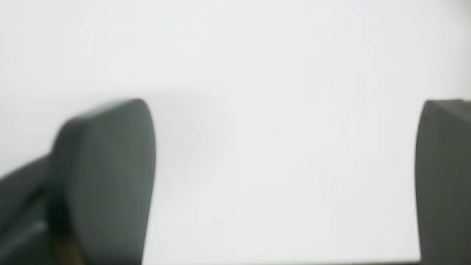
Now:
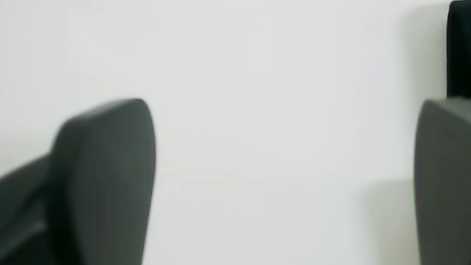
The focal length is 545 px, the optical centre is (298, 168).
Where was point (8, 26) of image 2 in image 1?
out of view
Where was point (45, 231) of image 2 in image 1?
on the gripper
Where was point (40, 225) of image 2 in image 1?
on the gripper
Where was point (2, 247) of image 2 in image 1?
on the gripper
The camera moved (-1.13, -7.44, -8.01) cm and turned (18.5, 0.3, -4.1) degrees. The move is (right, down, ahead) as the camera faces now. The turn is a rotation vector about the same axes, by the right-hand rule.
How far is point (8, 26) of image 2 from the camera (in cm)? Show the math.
In image 1: out of view, so can't triangulate
Depth ≈ 28.6 cm
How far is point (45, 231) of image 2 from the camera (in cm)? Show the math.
In image 1: it moves with the camera, so can't triangulate
Depth ≈ 8.0 cm
